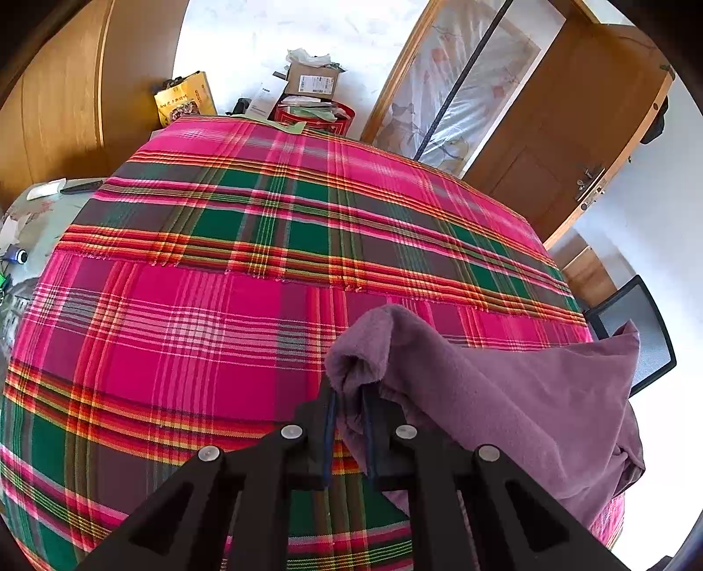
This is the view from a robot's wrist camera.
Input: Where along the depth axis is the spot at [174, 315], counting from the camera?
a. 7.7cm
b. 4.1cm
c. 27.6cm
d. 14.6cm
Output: d
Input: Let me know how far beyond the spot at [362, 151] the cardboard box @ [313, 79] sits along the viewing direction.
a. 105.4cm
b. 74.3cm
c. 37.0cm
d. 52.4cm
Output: c
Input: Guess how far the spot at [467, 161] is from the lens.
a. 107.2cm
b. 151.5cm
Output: b
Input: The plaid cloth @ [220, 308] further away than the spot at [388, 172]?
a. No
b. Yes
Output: a
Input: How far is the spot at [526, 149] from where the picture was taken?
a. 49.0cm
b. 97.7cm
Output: b
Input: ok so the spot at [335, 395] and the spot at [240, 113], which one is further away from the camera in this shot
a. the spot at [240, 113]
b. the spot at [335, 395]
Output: a
